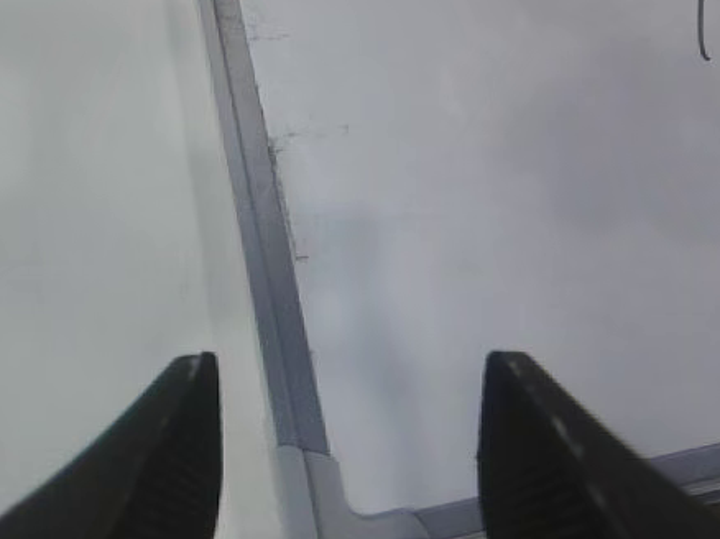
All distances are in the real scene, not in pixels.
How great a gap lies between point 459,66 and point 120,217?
150 millimetres

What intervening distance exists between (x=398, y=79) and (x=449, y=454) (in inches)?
5.87

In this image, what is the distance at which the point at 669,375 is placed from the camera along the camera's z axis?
0.960 ft

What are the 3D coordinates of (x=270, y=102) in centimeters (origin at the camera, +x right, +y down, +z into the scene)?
(-3.6, -6.8, 32.4)

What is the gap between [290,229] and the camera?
1.002ft

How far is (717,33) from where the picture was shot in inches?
13.52

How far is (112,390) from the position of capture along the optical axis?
282 mm

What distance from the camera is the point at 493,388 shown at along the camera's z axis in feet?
0.362

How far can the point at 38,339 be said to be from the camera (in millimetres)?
287

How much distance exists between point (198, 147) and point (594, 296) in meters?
0.161

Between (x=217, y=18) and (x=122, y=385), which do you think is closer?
(x=122, y=385)

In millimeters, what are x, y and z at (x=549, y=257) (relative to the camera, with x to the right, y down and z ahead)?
(71, -5, 306)

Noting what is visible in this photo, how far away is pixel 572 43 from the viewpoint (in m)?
0.339

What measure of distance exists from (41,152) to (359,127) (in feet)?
0.411

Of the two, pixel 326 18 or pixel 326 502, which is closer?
pixel 326 502

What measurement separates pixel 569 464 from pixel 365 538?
0.638ft

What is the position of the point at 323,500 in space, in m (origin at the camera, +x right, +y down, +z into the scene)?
(-0.012, 0.075, 0.273)

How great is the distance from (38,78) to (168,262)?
100 millimetres

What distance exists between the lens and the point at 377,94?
327 mm

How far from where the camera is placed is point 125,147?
1.031 feet
